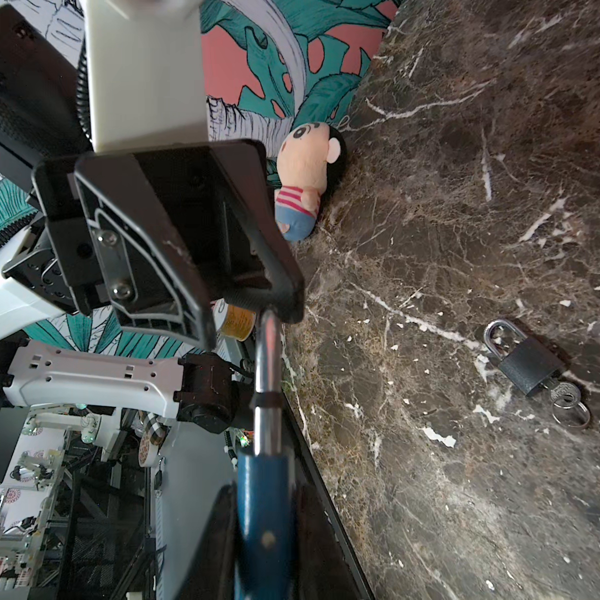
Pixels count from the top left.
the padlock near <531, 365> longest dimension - 5.8 centimeters.
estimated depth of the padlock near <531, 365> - 23.8 centimeters.
